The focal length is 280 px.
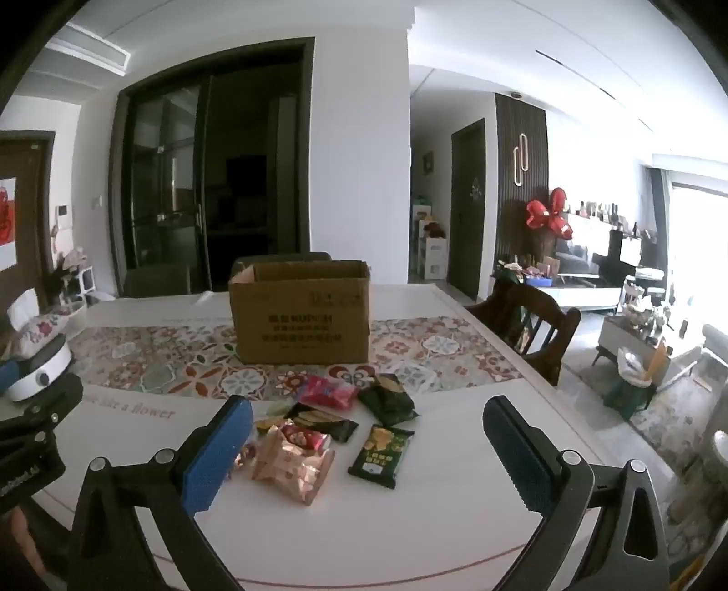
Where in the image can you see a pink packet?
(326, 391)

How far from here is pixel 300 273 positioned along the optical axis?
547 millimetres

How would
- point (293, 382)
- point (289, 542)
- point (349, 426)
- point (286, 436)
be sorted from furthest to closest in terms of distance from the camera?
1. point (293, 382)
2. point (349, 426)
3. point (286, 436)
4. point (289, 542)

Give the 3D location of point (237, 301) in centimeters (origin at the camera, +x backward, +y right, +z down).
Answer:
(-41.5, -21.0, -1.9)

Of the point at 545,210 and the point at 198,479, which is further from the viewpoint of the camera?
the point at 545,210

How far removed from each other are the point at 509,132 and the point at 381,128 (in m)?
1.649

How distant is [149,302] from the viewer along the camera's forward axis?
30.96 inches

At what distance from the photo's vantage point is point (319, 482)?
0.234 m

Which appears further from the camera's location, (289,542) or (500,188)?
(500,188)

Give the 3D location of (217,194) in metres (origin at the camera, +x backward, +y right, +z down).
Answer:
(-1.522, -0.986, -0.776)

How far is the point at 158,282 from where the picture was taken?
86.1cm

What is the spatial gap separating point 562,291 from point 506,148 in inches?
59.95

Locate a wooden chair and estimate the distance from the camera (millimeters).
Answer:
(533, 331), 661 millimeters

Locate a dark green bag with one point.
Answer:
(387,400)

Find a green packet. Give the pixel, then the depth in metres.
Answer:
[381, 450], 0.281 metres

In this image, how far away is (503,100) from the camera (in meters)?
1.950

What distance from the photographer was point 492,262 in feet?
8.522

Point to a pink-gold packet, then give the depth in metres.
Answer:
(293, 468), 0.234 metres

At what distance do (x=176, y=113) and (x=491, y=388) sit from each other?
226.9cm

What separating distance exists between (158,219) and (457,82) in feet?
9.246

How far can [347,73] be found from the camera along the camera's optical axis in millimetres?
1220

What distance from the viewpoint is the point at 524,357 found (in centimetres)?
56.3
